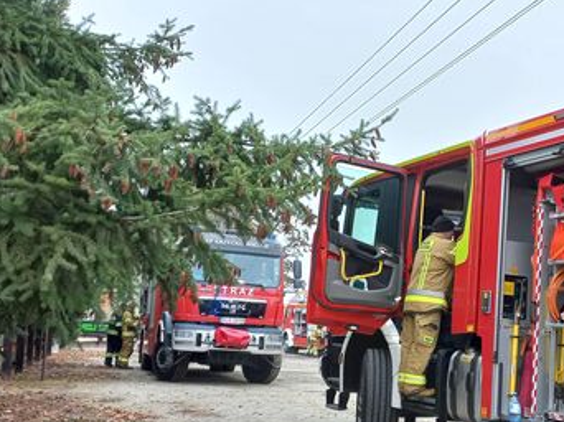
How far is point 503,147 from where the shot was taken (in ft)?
19.1

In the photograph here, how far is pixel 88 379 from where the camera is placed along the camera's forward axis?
47.8 feet

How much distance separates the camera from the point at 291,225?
14.9 feet

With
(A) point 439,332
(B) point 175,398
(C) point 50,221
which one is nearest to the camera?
(C) point 50,221

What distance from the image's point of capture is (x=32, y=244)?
3925mm

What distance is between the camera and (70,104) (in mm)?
4226

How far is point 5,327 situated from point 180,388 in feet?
30.7

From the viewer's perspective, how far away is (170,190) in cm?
415

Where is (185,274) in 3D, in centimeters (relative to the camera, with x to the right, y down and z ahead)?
(-60, 41, 478)

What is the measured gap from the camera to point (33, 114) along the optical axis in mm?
4072

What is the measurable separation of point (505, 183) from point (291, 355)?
29.3 m

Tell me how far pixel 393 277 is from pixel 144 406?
4.91 metres

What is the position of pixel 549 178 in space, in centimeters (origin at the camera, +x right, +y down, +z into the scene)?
(211, -26, 563)

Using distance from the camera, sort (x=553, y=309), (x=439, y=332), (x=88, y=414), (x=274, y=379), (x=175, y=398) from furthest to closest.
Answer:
(x=274, y=379)
(x=175, y=398)
(x=88, y=414)
(x=439, y=332)
(x=553, y=309)

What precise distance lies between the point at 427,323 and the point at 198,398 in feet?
21.2

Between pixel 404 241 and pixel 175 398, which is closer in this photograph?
pixel 404 241

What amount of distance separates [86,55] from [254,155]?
2.11 metres

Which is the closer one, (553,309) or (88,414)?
(553,309)

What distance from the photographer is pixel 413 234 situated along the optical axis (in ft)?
24.3

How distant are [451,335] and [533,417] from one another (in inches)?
46.4

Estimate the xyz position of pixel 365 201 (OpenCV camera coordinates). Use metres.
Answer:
(0.91, -0.10, 7.96)

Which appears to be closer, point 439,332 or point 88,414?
point 439,332

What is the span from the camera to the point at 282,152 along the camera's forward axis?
15.6 feet
